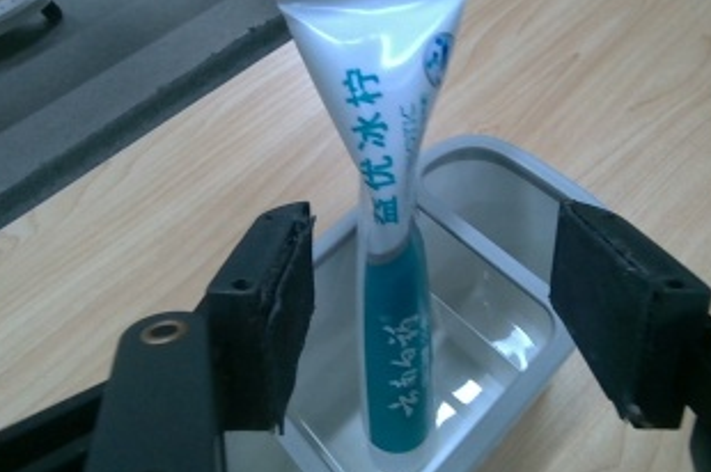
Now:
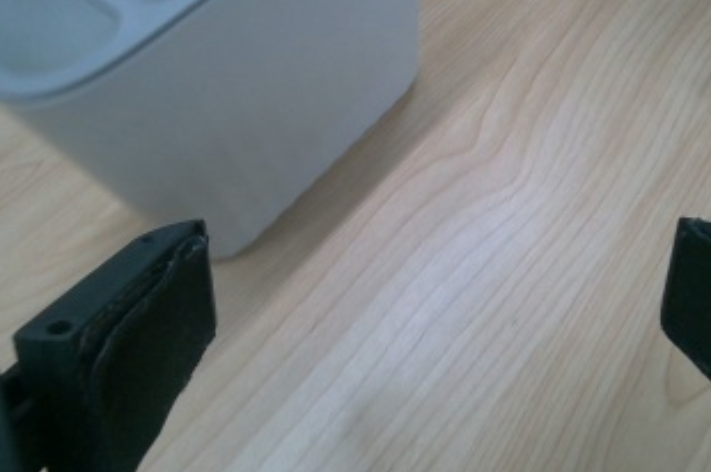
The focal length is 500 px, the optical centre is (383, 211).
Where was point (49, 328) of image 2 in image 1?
on the gripper
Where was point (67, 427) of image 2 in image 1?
on the gripper
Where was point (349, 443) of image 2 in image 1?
out of view
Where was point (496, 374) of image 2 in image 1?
out of view
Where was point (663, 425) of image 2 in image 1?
out of view
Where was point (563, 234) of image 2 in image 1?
out of view
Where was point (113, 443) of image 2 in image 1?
on the gripper
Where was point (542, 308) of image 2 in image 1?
out of view
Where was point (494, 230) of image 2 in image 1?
out of view
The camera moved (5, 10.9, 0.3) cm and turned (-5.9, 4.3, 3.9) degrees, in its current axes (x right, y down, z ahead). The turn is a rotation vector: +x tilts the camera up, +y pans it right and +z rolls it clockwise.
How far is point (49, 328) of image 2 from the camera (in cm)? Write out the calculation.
Same point in image 1: it moves with the camera, so can't triangulate
Estimated depth ≈ 5.8 cm
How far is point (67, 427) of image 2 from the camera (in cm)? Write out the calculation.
Same point in image 1: it moves with the camera, so can't triangulate
Estimated depth ≈ 5.9 cm
